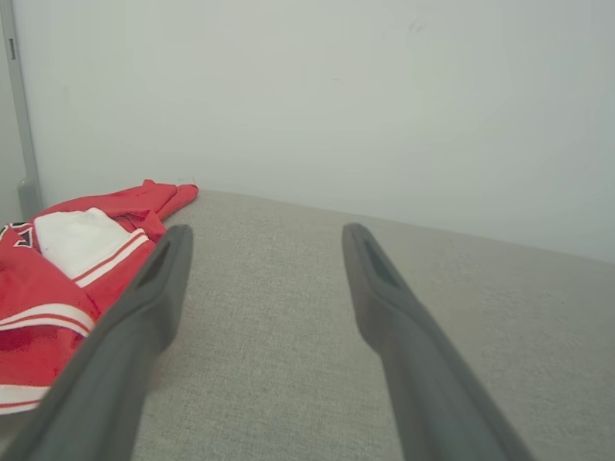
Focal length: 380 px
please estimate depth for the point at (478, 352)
31.3 cm
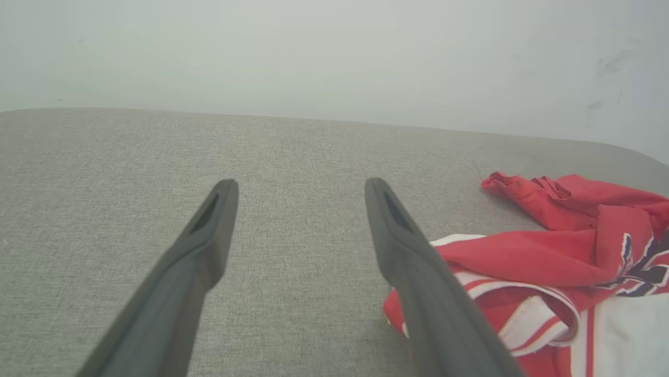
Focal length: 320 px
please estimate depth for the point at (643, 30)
65.9 cm
